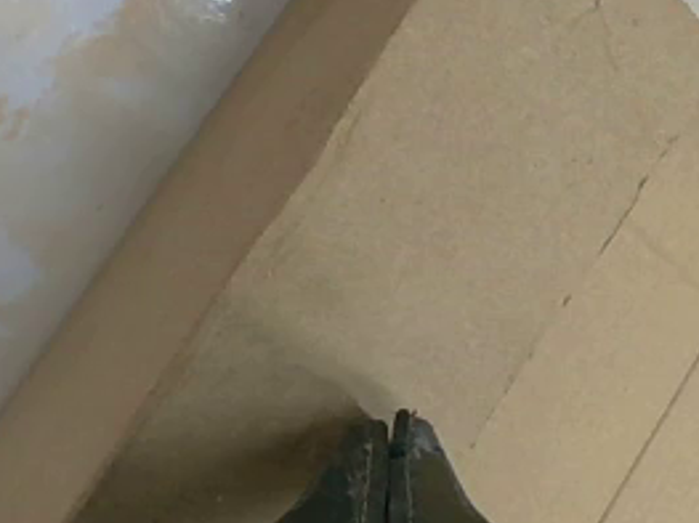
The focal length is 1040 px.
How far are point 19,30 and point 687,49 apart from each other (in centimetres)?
12.8

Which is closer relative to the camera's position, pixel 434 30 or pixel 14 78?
pixel 434 30

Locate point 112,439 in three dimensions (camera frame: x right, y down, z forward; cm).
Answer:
(-3.1, 2.4, 13.9)

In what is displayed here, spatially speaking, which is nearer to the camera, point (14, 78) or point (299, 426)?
point (299, 426)

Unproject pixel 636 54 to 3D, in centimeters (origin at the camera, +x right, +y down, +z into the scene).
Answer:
(4.4, -3.2, 16.0)

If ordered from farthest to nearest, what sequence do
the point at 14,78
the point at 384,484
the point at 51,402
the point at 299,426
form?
the point at 14,78
the point at 51,402
the point at 299,426
the point at 384,484

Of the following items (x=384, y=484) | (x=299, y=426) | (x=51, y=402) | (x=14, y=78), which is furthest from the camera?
(x=14, y=78)

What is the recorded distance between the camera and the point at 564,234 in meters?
0.160

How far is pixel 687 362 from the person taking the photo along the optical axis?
0.893ft

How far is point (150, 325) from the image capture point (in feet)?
0.518

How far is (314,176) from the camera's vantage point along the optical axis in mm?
141

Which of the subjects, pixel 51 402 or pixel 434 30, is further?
pixel 51 402

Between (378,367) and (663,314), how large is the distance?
0.466ft

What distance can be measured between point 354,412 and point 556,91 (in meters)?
0.056

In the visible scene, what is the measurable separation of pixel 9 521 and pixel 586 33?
0.376ft

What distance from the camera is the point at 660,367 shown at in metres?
0.269

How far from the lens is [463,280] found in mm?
153

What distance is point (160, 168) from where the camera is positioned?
22.2 centimetres

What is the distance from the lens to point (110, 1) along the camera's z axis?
0.216m

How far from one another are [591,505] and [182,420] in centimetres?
15.9

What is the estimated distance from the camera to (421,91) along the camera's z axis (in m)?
0.147

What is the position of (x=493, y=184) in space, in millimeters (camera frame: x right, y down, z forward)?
(21, -11, 153)
